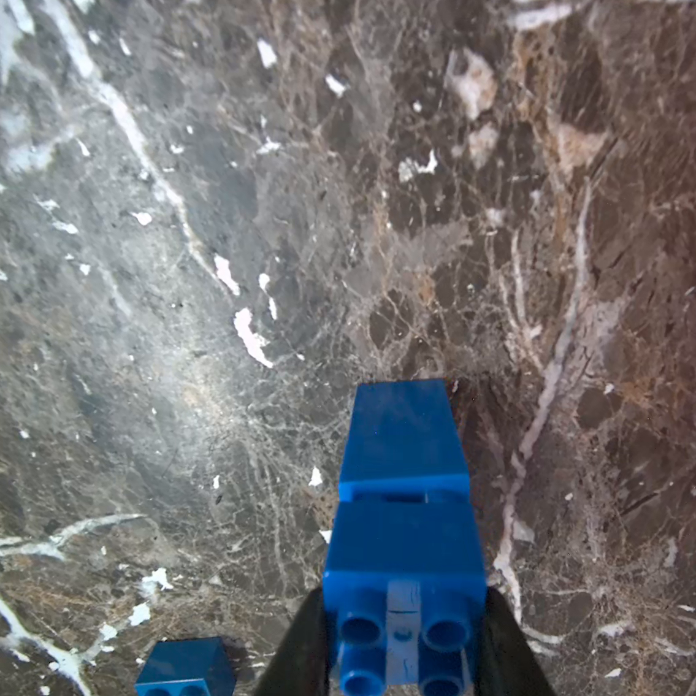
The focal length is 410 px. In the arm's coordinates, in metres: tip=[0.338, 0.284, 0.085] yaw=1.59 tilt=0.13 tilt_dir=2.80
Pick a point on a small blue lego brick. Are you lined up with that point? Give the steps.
Small blue lego brick: at (184, 684)
Where the gripper would land: (399, 606)
Error right in the picture: about -0.092 m
Error up in the picture: about -0.103 m
Picture right, in the arm's axes = (cos(yaw), sin(yaw)) = (cos(1.59), sin(1.59)) = (-0.019, 1.000)
Picture up, in the arm's axes = (-sin(yaw), cos(yaw)) = (-1.000, -0.019)
Move = error right * picture right + error up * picture up = -0.092 * (-0.019, 1.000) + (-0.103) * (-1.000, -0.019) = (0.105, -0.090) m
Goal = tip + move = (0.338, 0.284) + (0.105, -0.090) = (0.443, 0.194) m
Length of the move = sqrt(0.105^2 + (-0.090)^2) = 0.138 m
Lined up (within 0.02 m)? 0.138 >= 0.02, so no
